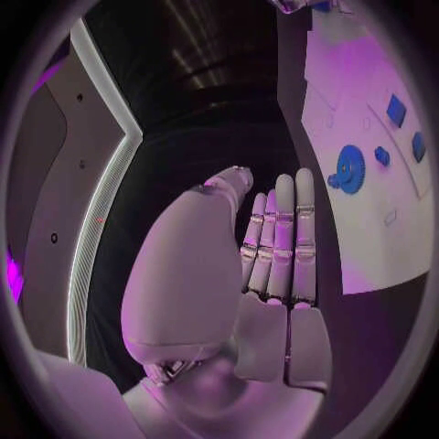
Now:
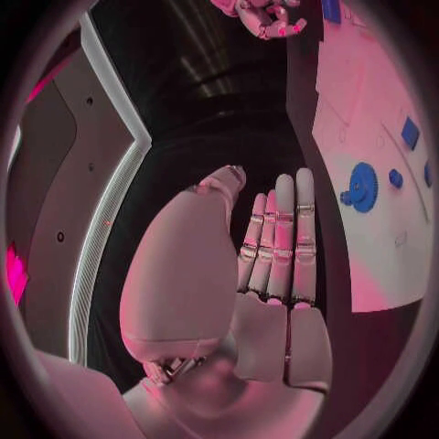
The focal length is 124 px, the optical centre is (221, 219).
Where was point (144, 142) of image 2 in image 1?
[135, 136]
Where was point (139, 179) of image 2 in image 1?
[131, 174]
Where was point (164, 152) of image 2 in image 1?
[155, 145]
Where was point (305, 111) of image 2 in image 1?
[294, 100]
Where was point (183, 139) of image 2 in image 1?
[174, 132]
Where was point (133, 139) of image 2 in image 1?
[124, 134]
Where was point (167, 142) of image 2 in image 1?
[159, 135]
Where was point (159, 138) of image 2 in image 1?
[150, 131]
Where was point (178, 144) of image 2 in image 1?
[170, 136]
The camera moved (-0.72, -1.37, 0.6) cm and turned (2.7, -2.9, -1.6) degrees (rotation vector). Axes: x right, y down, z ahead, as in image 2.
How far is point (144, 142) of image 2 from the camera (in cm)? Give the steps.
Match in image 1: (135, 136)
Lens distortion: too large to triangulate
Depth: about 118.8 cm
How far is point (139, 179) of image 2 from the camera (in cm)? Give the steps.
Match in image 1: (131, 174)
Lens distortion: too large to triangulate
Depth: about 108.7 cm
